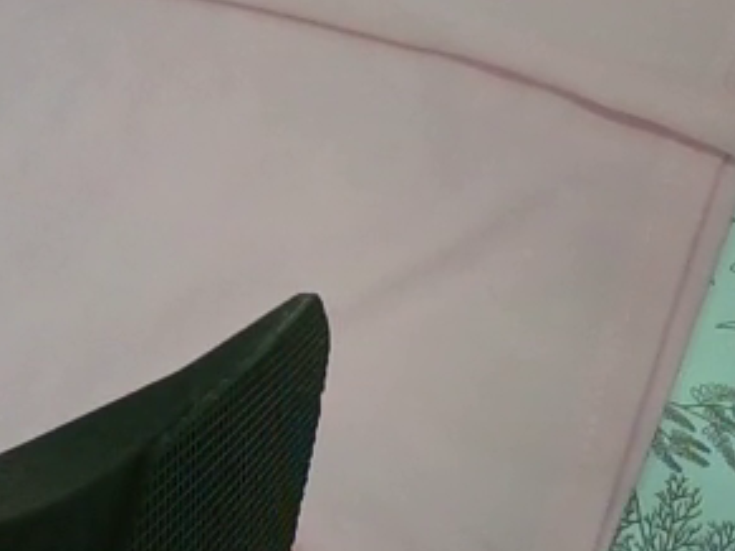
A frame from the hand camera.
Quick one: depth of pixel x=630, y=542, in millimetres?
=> 252
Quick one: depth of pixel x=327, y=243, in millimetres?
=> 291
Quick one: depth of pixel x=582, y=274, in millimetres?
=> 267
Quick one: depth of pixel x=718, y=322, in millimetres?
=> 254
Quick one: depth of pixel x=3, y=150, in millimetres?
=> 330
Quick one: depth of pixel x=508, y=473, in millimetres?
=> 265
